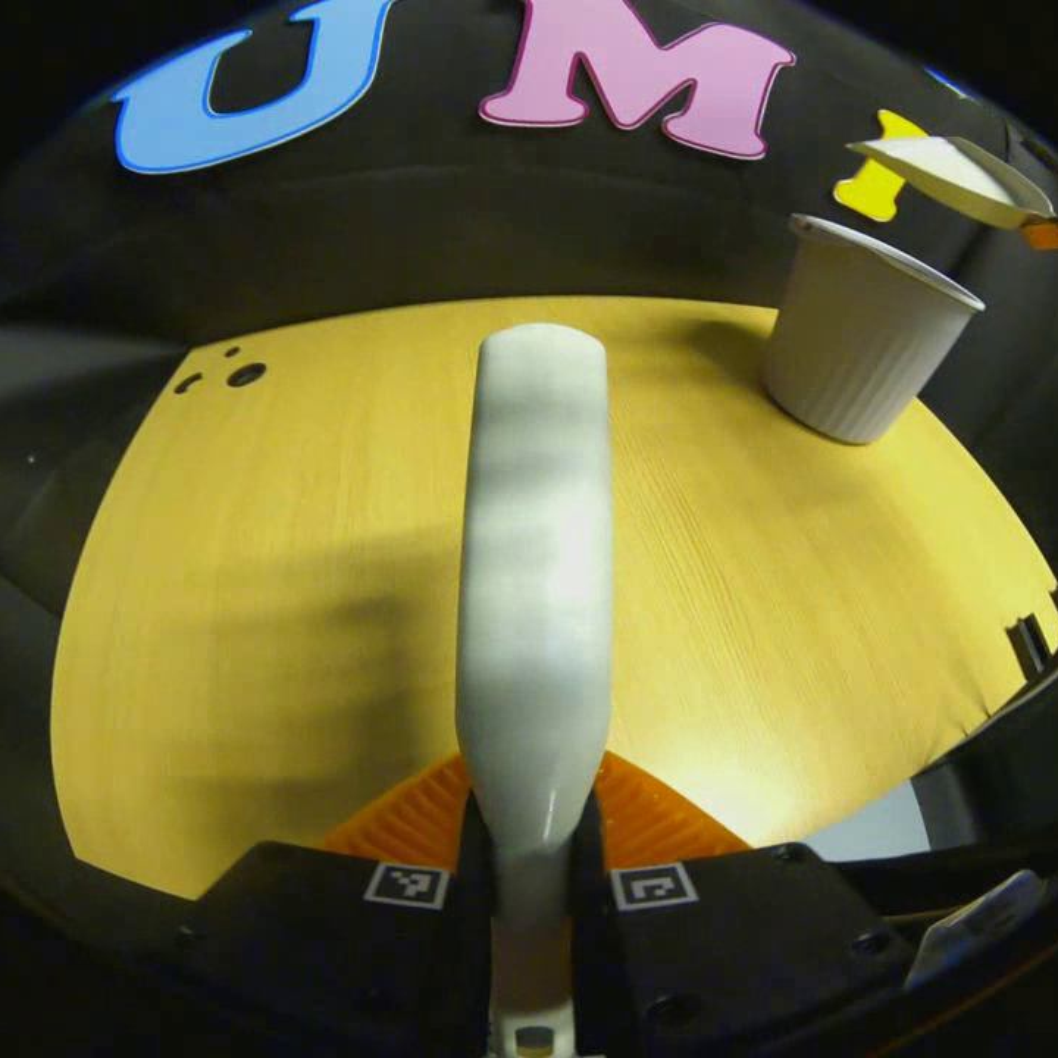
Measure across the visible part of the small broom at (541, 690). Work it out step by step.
Physical span ≈ 3.7 cm
Edge pixels: (457, 689), (612, 692)
Span in the image = sqrt((612 - 457)^2 + (692 - 689)^2) = 155 px
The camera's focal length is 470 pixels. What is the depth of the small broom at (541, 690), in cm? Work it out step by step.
Depth = focal length * physical span / span in the image = 470 * 3.7 / 155 = 11.2 cm
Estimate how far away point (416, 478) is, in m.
0.370
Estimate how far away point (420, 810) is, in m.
0.099
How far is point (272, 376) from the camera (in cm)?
47.1
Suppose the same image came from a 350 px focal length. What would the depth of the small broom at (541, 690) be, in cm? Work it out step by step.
Depth = focal length * physical span / span in the image = 350 * 3.7 / 155 = 8.4 cm
